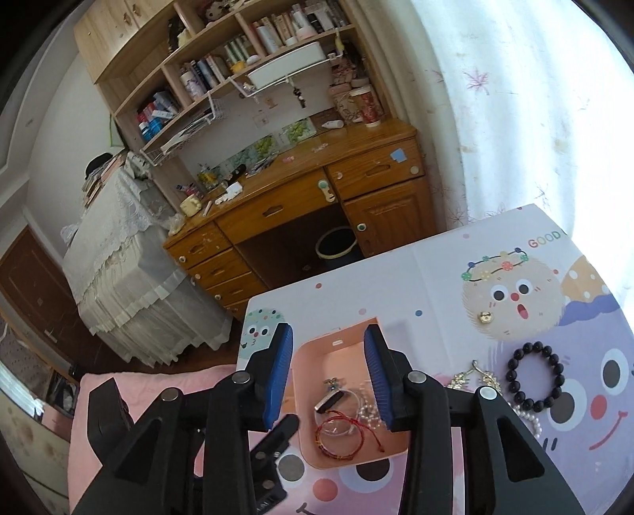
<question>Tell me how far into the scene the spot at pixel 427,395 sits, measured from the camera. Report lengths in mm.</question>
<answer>67 mm.</answer>
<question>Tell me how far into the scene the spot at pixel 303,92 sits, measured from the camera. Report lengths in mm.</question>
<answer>1006 mm.</answer>
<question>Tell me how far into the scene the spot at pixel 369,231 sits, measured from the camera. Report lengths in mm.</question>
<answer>984 mm.</answer>
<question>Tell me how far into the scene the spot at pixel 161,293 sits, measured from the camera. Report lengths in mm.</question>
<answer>1050 mm.</answer>
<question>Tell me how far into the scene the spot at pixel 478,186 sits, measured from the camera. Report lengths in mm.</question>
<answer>477 mm.</answer>
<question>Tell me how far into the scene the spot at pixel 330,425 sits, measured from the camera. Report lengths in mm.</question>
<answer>266 mm.</answer>
